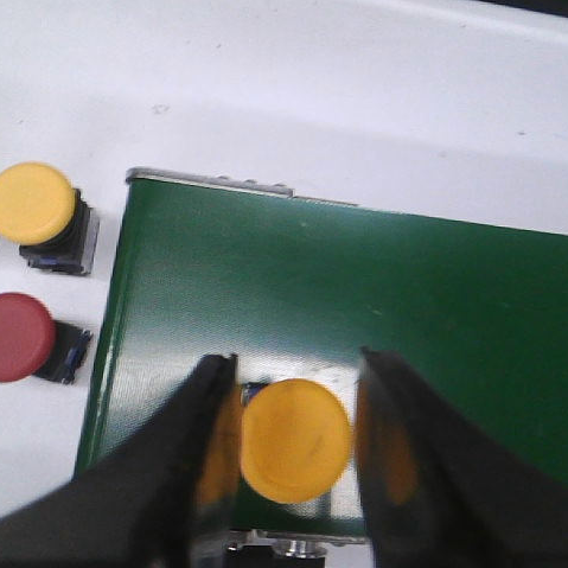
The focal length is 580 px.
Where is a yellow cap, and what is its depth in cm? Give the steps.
Position in the image: (31, 197)
Edge pixels: (6, 236), (54, 169)
Size in pixels = √((54 - 6)² + (236 - 169)²) = 82 px
Real size ≈ 3.6 cm
Depth = focal length × real size / size in pixels = 580 × 3.6 / 82 = 25.5 cm
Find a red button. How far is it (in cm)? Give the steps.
Position in the image: (7, 331)
Edge pixels: (7, 293), (7, 381)
Size in pixels = 381 - 293 = 88 px
Real size ≈ 3.7 cm
Depth = focal length × real size / size in pixels = 580 × 3.7 / 88 = 24.4 cm
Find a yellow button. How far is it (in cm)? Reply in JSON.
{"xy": [294, 422], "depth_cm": 16.5}
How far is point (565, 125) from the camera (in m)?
0.389
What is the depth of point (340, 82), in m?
0.375
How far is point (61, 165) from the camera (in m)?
0.339
